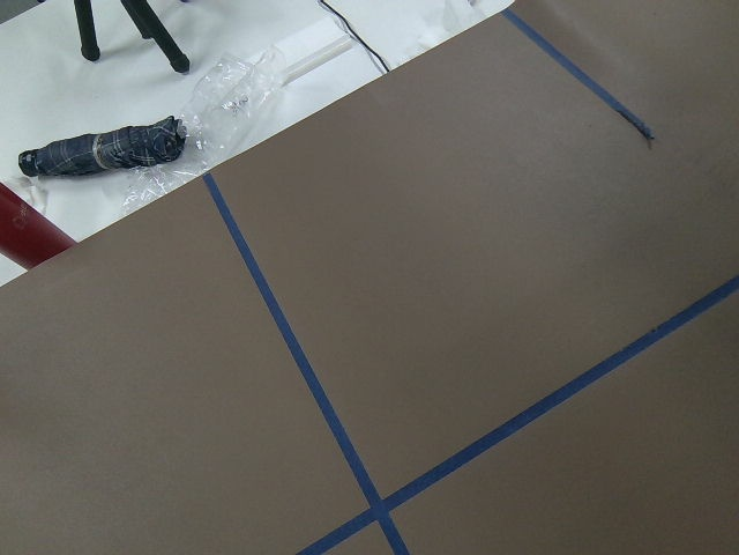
1. does point (14,89) sit closer to the lens than point (277,308) does
Answer yes or no.
no
2. What's the as-the-crow-flies distance from point (14,89) to point (430,53)?
71.9 centimeters
3. i need the depth for point (430,53)
62.5 centimeters
4. Which is at a greater distance from the camera, point (564,345) or point (335,44)?
point (335,44)
5. Point (277,308) from point (564,345), distance?
26.0 centimeters
